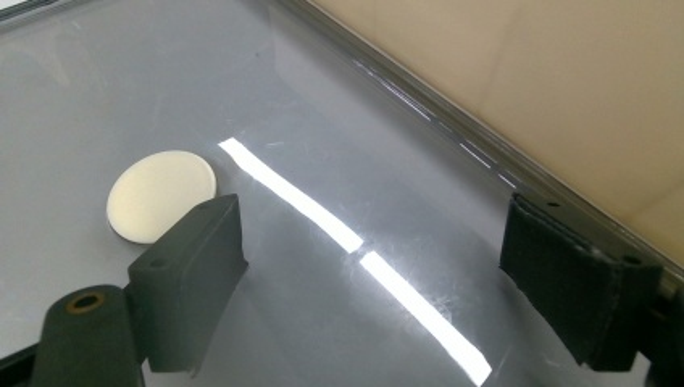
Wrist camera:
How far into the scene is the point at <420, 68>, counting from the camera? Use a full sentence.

The point at <420, 68> sits 14.1 centimeters from the camera.

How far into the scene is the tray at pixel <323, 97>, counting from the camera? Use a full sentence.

The tray at pixel <323, 97> sits 14.2 centimeters from the camera.

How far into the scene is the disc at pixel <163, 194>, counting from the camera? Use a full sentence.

The disc at pixel <163, 194> sits 11.6 centimeters from the camera.

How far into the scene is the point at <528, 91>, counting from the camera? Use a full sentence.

The point at <528, 91> sits 10.7 centimeters from the camera.

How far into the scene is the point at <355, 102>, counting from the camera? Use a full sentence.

The point at <355, 102> sits 14.0 centimeters from the camera.

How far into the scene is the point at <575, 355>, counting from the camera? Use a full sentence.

The point at <575, 355> sits 7.0 centimeters from the camera.

